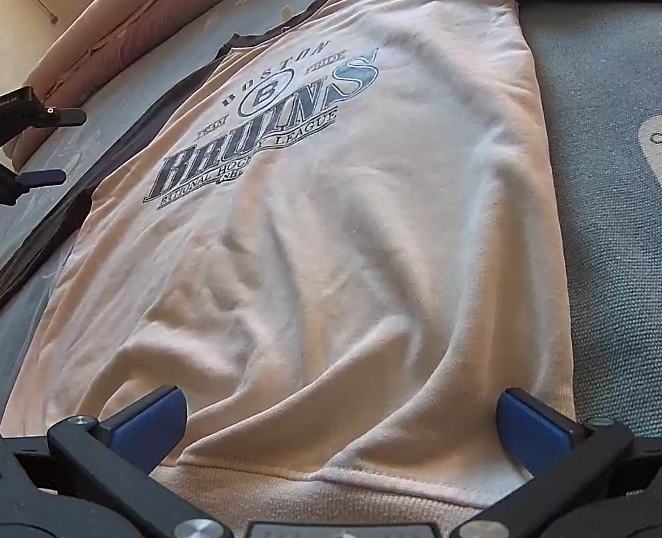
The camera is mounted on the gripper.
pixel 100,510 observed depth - 2.2in
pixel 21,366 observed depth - 15.1in
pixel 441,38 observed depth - 10.8in
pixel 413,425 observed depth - 6.0in
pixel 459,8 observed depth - 11.7in
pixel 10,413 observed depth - 12.3in
